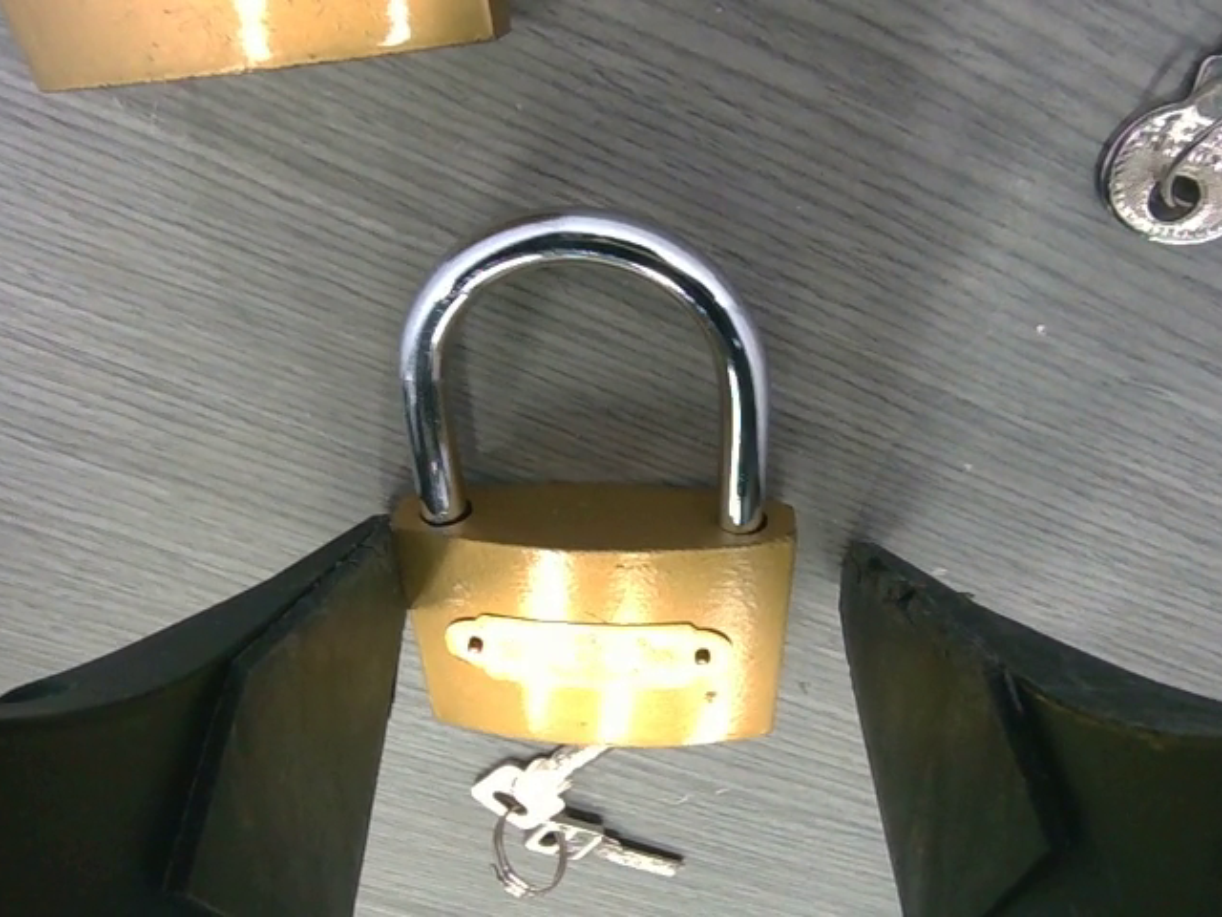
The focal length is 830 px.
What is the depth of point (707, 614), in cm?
13.1
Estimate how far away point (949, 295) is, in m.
0.12
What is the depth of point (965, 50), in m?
0.10
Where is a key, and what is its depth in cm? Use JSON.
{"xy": [592, 841], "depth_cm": 20.3}
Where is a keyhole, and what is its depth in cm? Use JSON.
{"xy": [1188, 190], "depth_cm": 10.9}
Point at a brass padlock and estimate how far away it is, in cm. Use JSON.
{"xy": [598, 591], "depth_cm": 12.9}
